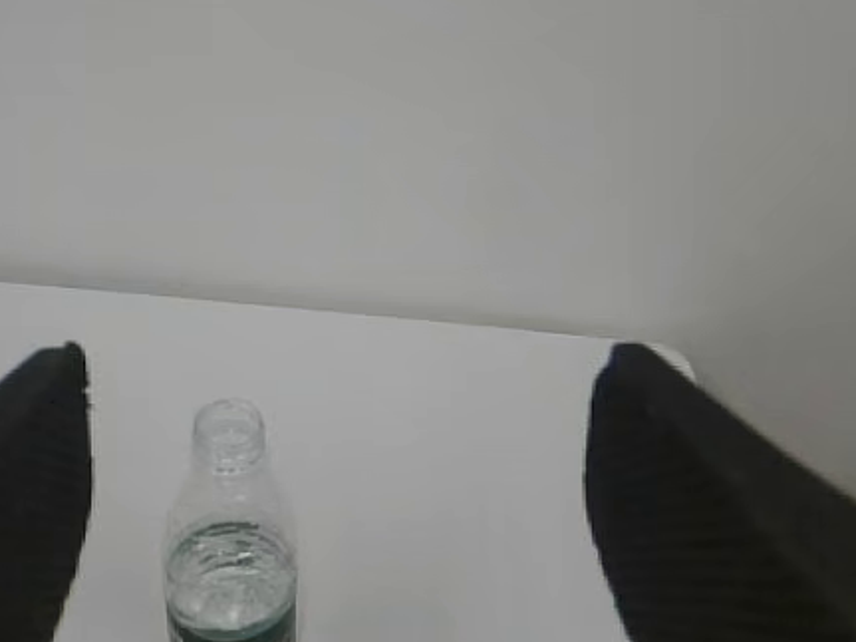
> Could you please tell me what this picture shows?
The picture shows a clear, uncapped bottle partly filled with liquid on a white surface, with a dark gripper finger on each side of the view.
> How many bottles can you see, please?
There is one bottle.
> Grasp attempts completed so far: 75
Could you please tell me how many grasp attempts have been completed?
So far, 75 grasp attempts have been completed.
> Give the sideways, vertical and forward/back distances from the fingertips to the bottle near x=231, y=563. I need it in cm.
left by 3.6; down by 21.1; forward by 17.7
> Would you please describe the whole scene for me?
A clear, open bottle holding some clear liquid stands on a plain white surface, with a greyish wall behind it. Two dark, ridged gripper fingers reach in from the left and right edges of the view.
